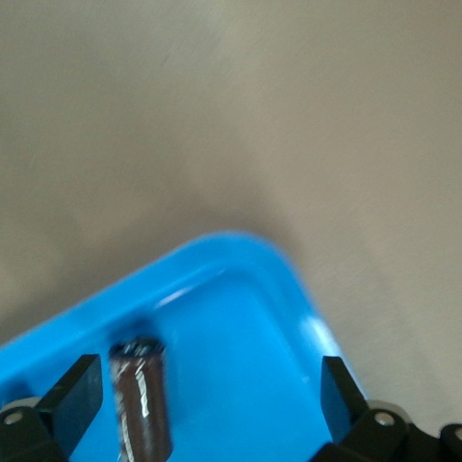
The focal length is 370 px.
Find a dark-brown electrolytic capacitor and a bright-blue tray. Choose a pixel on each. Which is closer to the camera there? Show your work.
Dark-brown electrolytic capacitor: pixel (137, 360), depth ≈ 18.9 cm
Bright-blue tray: pixel (243, 334), depth ≈ 21.0 cm
Compare the depths: 18.9 < 21.0
Closer: dark-brown electrolytic capacitor
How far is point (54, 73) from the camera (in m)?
0.20
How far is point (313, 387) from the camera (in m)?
0.21
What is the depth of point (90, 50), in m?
0.20
